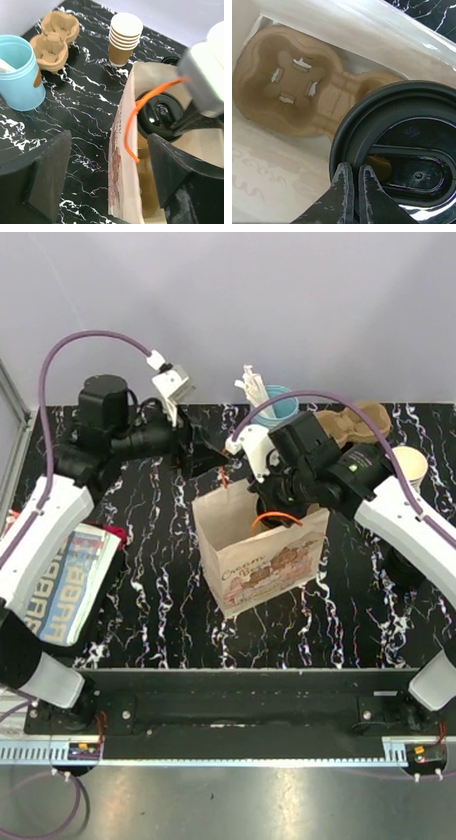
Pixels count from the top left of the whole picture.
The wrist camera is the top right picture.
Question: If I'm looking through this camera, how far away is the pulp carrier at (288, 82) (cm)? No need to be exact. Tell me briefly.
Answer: About 37 cm.

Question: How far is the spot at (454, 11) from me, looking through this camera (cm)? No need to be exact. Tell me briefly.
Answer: 37 cm from the camera.

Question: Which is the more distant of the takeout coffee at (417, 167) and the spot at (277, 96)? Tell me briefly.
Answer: Looks like the spot at (277, 96).

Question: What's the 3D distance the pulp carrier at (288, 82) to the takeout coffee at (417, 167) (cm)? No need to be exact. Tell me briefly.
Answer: Close to 25 cm.

